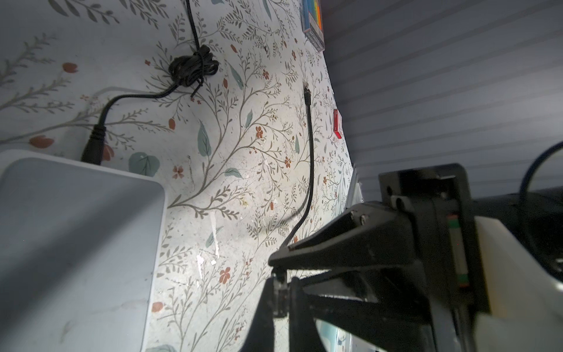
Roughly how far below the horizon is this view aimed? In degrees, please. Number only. 32
